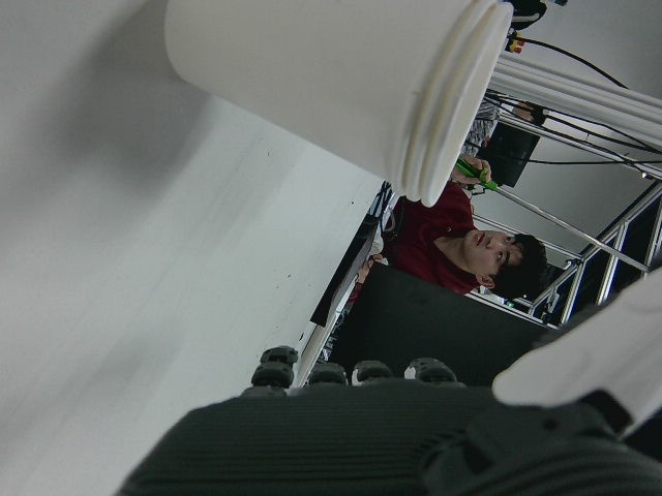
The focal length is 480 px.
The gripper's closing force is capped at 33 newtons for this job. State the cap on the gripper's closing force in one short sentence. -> The closing force is capped at 33 newtons.
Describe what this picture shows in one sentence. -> A tilted wrist-camera view shows a dark robotic hand near a white tabletop with white cups on it, while someone in a dark red top is in the background beside metal frames.
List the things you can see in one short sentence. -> I can see stacked white cups, a white surface, a dark robotic gripper, a person in a red top, a black panel, metal framing and cables.
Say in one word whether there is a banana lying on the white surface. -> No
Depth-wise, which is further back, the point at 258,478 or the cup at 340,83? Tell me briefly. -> The cup at 340,83 is further away.
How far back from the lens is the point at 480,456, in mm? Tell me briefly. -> 78 millimeters.
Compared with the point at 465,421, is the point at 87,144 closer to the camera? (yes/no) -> No
